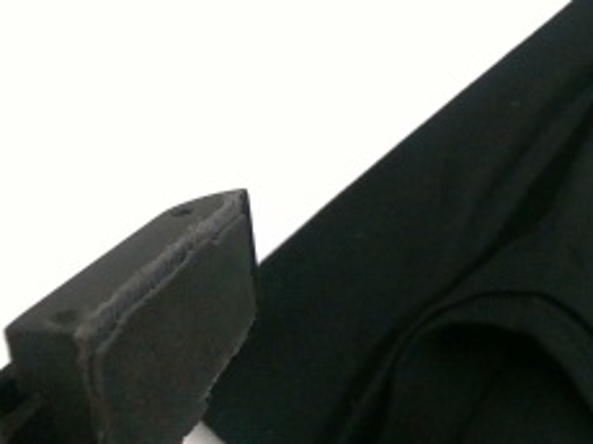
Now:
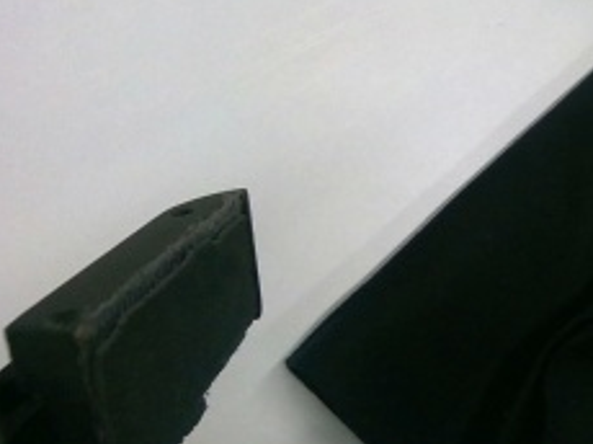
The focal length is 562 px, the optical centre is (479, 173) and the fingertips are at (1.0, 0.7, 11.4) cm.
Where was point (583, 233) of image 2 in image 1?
[458, 228]
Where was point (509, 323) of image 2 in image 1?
[375, 317]
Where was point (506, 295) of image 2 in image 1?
[374, 290]
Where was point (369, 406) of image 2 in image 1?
[231, 404]
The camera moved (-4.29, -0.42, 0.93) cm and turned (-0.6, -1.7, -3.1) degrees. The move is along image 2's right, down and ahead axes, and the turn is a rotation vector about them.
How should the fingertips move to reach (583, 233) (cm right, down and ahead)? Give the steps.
Match in image 1: (458, 228)
Lens distortion: small
With the camera's turn undone = (458, 228) rotated by (0.6, 1.7, 3.1) degrees = (472, 221)
Disparity in x = 472 − 583 = -111 px
Pixels from centre = 472 − 479 = -7 px
Depth = (focal length × move right − pixels from centre × move ahead) / disparity = (562 × (-4.29) − (-7) × 0.93) / (-111) = (-2410.98 − (-6.51)) / (-111) = -2404.47 / (-111) = 21.7 cm
Right of the camera = (x − centre x) × depth / focal length = (583 − 479) × 21.7 / 562 = 4.0 cm
Down from the camera = (y − centre y) × depth / focal length = (233 − 173) × 21.7 / 562 = 2.3 cm
Offset = (right, down, depth) − fingertips = (4.0, 2.3, 21.7) − (1.0, 0.7, 11.4) = (3.0, 1.6, 10.3) cm
If I closed now, would that point be between the fingertips? no
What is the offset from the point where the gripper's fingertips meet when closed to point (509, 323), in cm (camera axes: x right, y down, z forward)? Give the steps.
Match in image 1: (375, 317)
Lens distortion: small
With the camera's turn undone = (375, 317) rotated by (0.6, 1.7, 3.1) degrees = (385, 305)
Disparity in x = 385 − 509 = -124 px
Pixels from centre = 385 − 479 = -94 px
Depth = (focal length × move right − pixels from centre × move ahead) / disparity = (562 × (-4.29) − (-94) × 0.93) / (-124) = (-2410.98 − (-87.42)) / (-124) = -2323.56 / (-124) = 18.7 cm
Right of the camera = (x − centre x) × depth / focal length = (509 − 479) × 18.7 / 562 = 1.0 cm
Down from the camera = (y − centre y) × depth / focal length = (323 − 173) × 18.7 / 562 = 5.0 cm
Offset = (right, down, depth) − fingertips = (1.0, 5.0, 18.7) − (1.0, 0.7, 11.4) = (0.0, 4.3, 7.3) cm
If I closed now, would that point be between the fingertips? no
